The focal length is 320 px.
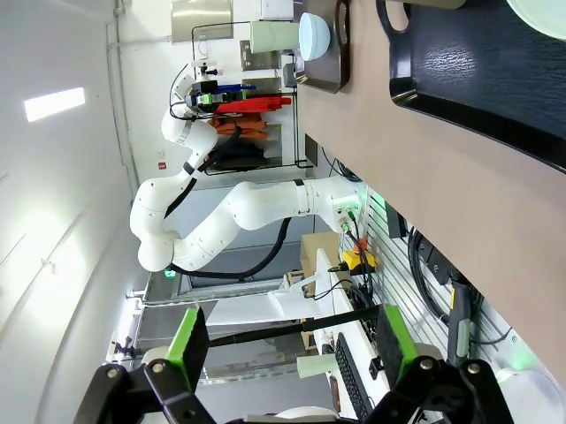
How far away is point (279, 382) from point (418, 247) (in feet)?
9.28

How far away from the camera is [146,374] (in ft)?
0.29

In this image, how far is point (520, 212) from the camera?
0.23 metres

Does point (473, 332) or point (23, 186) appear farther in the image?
point (23, 186)

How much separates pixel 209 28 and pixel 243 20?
503 millimetres

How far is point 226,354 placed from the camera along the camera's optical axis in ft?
10.83

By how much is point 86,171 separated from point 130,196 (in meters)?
1.38

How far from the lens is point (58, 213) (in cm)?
228.4

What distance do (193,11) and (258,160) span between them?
2423 millimetres

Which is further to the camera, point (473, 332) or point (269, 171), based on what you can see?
point (269, 171)

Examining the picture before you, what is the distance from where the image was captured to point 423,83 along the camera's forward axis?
346 mm

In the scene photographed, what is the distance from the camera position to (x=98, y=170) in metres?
3.26

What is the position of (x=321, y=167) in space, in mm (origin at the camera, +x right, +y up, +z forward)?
(444, 683, 4145)

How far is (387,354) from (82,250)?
3.23m

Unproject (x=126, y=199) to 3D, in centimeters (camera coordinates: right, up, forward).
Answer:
(-226.8, 28.8, 415.0)

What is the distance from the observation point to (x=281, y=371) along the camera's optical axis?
10.231 ft

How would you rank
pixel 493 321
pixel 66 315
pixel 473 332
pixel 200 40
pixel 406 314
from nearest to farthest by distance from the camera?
pixel 493 321, pixel 473 332, pixel 406 314, pixel 66 315, pixel 200 40

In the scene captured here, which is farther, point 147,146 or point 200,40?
point 147,146

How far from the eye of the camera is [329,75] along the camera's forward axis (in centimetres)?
67.4

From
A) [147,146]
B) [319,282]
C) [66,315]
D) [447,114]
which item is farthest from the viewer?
[147,146]

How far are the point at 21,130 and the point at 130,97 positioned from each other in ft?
8.68

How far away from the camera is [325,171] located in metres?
4.05

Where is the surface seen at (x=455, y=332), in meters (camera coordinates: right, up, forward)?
(0.294, -0.197, 0.484)
